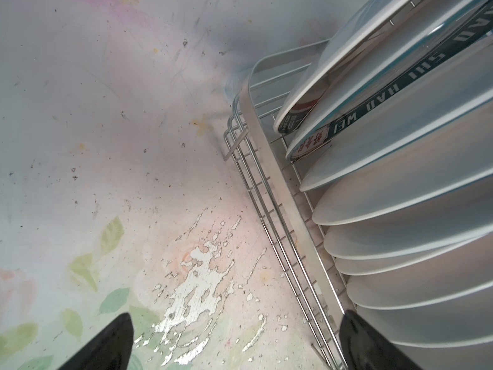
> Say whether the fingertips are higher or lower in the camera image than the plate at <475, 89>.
lower
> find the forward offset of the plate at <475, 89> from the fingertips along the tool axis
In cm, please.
4.1
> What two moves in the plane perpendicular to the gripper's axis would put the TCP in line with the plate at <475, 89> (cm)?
right by 10.7, up by 8.6
